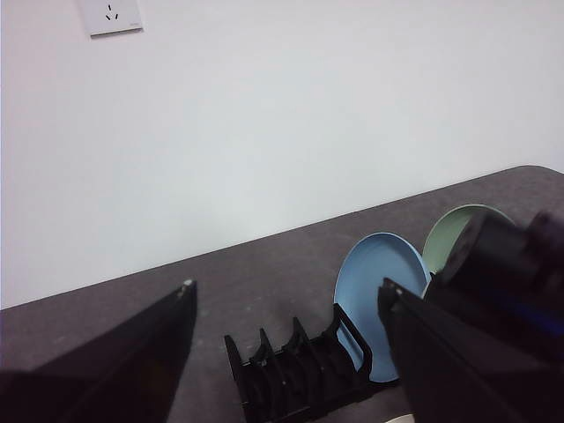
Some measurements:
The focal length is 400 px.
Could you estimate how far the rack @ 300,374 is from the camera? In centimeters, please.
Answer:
about 56.8 centimeters
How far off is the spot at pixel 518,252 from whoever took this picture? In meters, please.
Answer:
about 0.210 meters
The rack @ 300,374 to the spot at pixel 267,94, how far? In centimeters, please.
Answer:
about 52.8 centimeters
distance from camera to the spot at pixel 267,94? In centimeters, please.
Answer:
about 80.6 centimeters
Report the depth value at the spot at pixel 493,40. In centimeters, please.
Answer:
about 90.6 centimeters
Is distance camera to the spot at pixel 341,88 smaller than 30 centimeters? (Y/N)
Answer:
N
